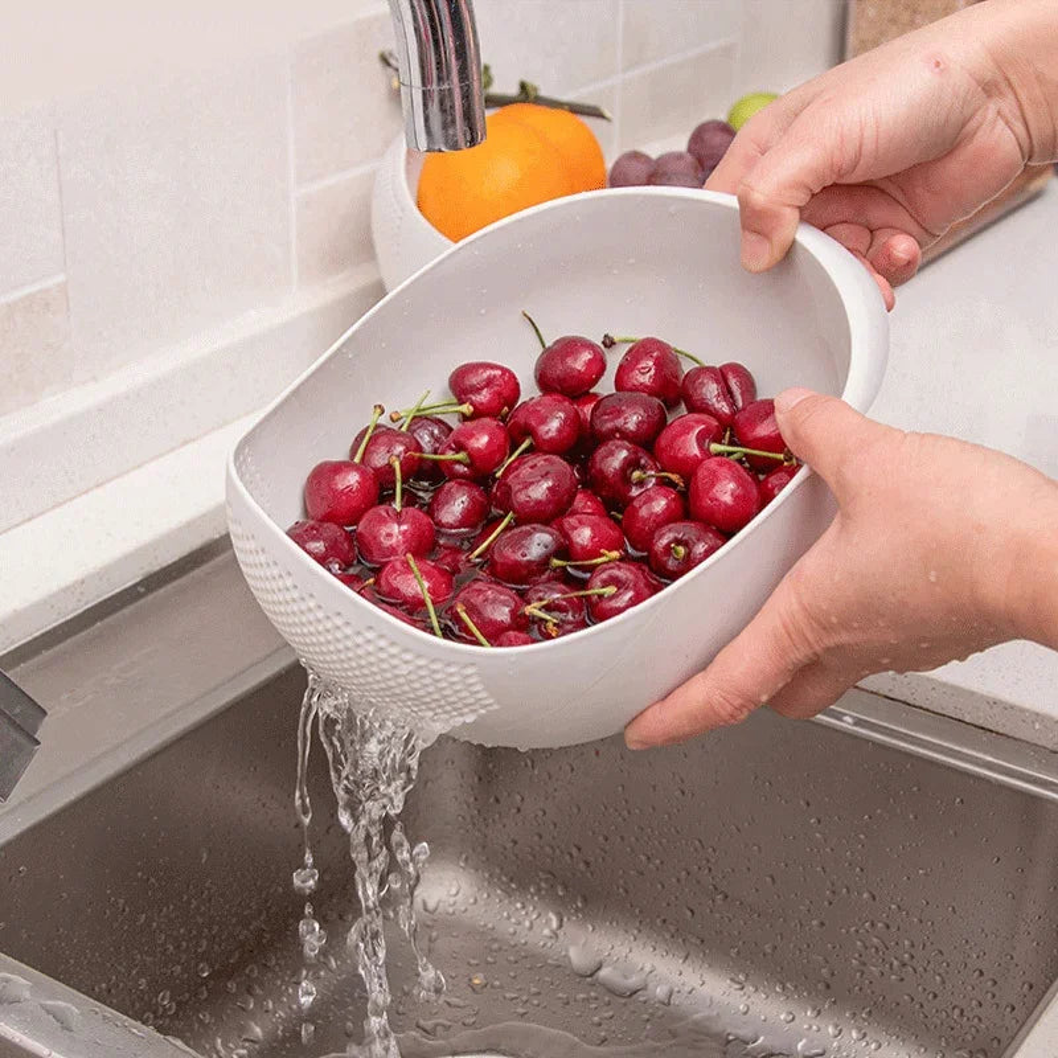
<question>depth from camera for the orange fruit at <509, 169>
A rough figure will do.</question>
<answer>1.02 m.</answer>
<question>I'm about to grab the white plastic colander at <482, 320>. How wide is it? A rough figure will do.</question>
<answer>0.22 m.</answer>
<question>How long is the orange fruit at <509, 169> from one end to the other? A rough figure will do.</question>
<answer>0.08 m.</answer>
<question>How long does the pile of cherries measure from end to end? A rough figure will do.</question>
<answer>0.16 m.</answer>
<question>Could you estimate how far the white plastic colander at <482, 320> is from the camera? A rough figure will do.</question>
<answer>0.89 m.</answer>
